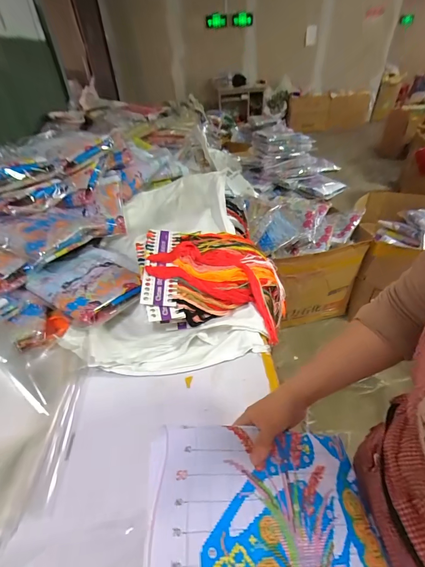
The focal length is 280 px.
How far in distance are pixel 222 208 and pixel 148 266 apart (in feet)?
1.542

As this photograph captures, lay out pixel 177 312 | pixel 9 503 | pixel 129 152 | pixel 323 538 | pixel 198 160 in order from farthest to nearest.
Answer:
pixel 198 160 > pixel 129 152 > pixel 177 312 > pixel 9 503 > pixel 323 538

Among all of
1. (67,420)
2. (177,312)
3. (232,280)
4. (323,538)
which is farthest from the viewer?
(232,280)

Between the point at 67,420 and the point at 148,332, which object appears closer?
the point at 67,420

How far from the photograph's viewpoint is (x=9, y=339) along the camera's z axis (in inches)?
25.39

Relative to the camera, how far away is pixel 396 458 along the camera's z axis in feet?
1.053

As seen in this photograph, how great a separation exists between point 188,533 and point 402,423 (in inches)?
11.26

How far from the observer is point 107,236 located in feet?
3.279

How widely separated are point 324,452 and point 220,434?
0.593 ft

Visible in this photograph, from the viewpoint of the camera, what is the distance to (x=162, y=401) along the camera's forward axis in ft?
1.965

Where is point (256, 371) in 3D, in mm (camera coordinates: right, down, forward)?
(101, 203, 654)

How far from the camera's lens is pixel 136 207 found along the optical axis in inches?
43.09

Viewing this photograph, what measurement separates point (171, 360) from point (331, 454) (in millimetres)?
373

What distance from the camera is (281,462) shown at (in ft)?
1.311

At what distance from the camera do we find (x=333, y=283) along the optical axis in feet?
4.902

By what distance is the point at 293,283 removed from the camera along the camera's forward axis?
1.405m

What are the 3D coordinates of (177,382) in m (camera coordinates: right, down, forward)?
(-0.079, 0.224, 0.635)

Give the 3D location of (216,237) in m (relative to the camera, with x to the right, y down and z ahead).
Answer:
(0.011, -0.140, 0.859)

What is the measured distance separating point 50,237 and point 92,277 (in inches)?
6.53

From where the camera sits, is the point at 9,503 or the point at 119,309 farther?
the point at 119,309

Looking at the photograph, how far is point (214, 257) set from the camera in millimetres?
792

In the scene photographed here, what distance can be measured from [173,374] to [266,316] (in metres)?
0.280
